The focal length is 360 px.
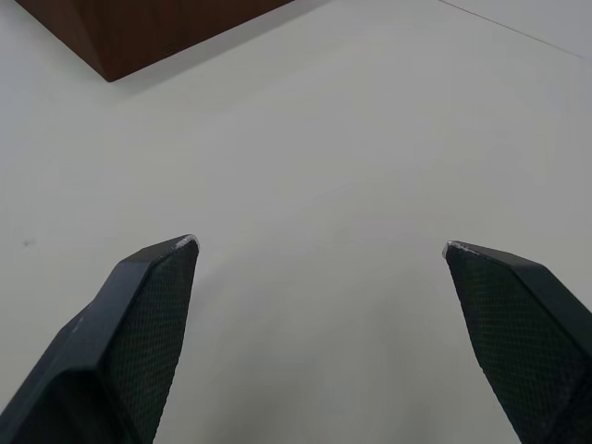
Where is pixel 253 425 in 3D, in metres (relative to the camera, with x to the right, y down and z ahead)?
(-0.010, 0.050, 0.089)

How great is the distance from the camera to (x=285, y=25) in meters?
0.248

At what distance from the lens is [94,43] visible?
189mm

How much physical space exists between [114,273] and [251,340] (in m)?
0.053

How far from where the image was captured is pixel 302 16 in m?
0.255

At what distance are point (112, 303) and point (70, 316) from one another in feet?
0.238

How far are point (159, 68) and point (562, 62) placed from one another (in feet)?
0.829

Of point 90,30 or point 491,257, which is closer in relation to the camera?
point 491,257

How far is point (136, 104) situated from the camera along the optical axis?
0.198m

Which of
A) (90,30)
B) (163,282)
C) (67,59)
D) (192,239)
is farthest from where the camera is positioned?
(67,59)

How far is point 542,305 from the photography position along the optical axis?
64mm

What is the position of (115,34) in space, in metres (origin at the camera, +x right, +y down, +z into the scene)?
(-0.098, -0.103, 0.194)

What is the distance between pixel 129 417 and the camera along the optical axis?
60 mm

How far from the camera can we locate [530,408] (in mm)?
67

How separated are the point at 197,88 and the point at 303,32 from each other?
88mm

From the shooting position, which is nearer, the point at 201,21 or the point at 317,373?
the point at 317,373

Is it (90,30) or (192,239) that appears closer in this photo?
(192,239)

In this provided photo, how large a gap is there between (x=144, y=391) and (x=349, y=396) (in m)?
0.059

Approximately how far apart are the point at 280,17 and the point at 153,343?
25.2 centimetres

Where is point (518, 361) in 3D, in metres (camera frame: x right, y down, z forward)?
(0.044, 0.027, 0.070)

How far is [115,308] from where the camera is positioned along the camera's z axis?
61mm

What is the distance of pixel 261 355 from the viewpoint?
0.351 feet

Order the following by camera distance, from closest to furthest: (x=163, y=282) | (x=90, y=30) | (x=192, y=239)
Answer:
1. (x=163, y=282)
2. (x=192, y=239)
3. (x=90, y=30)
